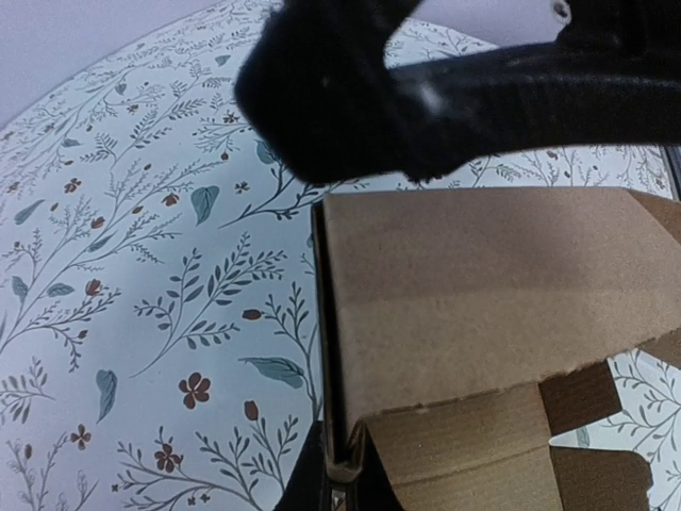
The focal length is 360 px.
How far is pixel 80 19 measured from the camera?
322 mm

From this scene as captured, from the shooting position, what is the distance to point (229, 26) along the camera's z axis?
42.4cm

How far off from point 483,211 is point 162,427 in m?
0.16

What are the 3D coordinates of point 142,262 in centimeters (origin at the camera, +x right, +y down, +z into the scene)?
(-11.6, 0.7, 19.4)

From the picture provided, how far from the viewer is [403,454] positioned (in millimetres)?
143

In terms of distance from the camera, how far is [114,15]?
0.36 m

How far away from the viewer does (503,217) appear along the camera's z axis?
0.277 feet

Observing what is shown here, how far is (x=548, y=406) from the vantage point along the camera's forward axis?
0.496 feet

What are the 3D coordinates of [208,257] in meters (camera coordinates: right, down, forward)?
(-0.074, 0.004, 0.199)

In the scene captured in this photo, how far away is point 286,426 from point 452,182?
0.622 feet

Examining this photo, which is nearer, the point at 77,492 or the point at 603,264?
the point at 603,264

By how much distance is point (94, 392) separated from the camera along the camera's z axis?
147 mm

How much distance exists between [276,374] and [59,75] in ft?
1.55

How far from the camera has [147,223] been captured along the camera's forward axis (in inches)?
8.34

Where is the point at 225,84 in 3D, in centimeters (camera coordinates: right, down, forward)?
(-11.0, -16.1, 31.7)

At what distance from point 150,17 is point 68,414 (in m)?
0.53

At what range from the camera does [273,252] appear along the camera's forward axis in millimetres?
202

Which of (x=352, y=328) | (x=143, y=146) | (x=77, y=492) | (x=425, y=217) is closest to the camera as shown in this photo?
(x=352, y=328)

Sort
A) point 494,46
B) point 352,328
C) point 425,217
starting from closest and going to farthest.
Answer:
point 352,328 < point 425,217 < point 494,46

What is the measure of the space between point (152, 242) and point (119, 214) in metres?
0.04

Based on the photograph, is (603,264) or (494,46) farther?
(494,46)

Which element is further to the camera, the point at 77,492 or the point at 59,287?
the point at 59,287
